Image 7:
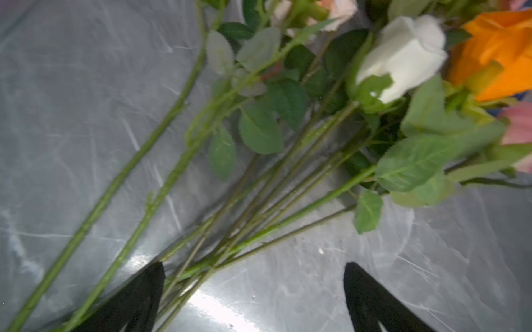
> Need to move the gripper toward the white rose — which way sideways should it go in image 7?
right
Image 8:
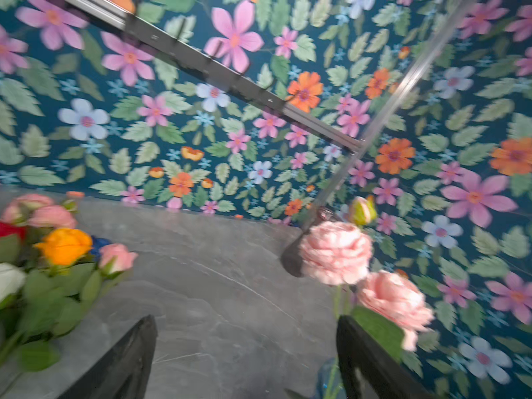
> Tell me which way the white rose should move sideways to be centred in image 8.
right
